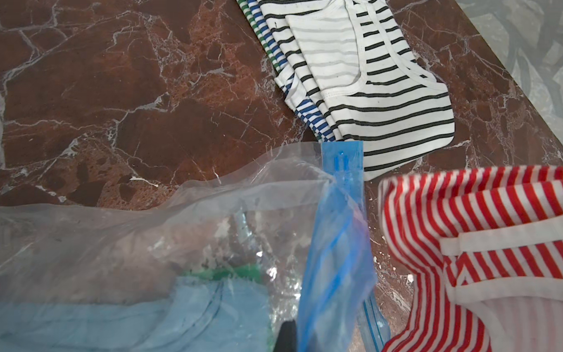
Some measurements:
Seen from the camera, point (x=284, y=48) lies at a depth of 0.348 m.
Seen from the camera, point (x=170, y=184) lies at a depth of 0.298 m.
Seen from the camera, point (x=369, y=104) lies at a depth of 0.352 m.
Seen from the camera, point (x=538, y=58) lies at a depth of 0.489 m.
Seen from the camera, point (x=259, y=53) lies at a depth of 0.366 m.
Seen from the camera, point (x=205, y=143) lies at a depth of 0.319 m.
